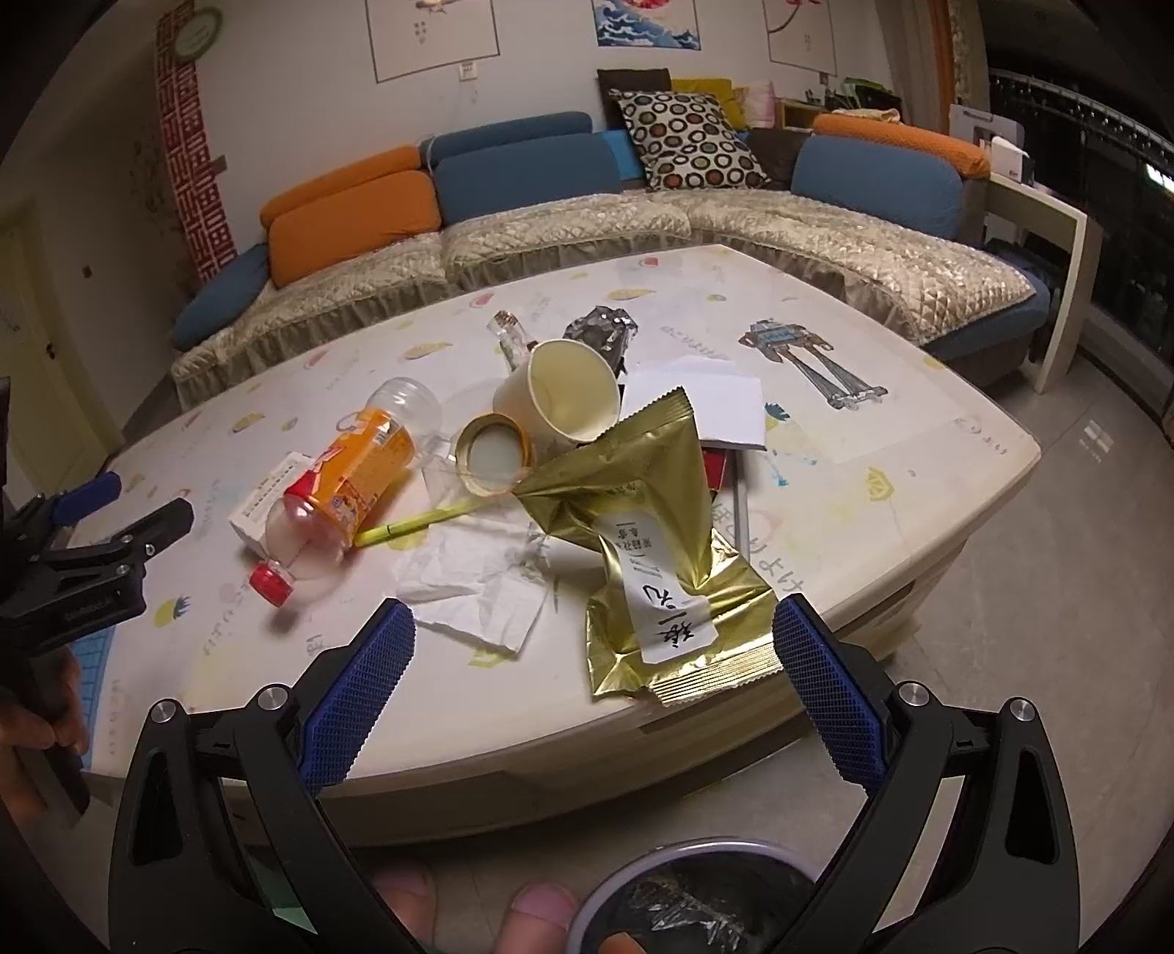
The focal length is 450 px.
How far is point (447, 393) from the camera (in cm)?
45.2
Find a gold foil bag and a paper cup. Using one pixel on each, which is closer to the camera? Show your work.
Gold foil bag: pixel (679, 621), depth ≈ 21.7 cm
Paper cup: pixel (564, 395), depth ≈ 29.6 cm
Depths: 21.7 < 29.6
Closer to the camera: gold foil bag
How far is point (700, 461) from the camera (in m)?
0.224
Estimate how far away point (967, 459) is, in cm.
29.6
